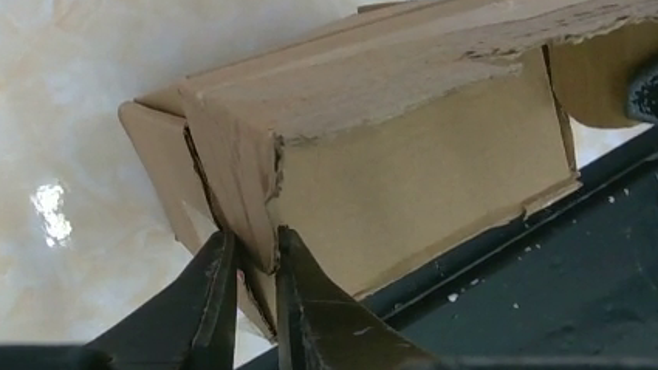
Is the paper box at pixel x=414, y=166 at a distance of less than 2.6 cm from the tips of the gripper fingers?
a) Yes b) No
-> b
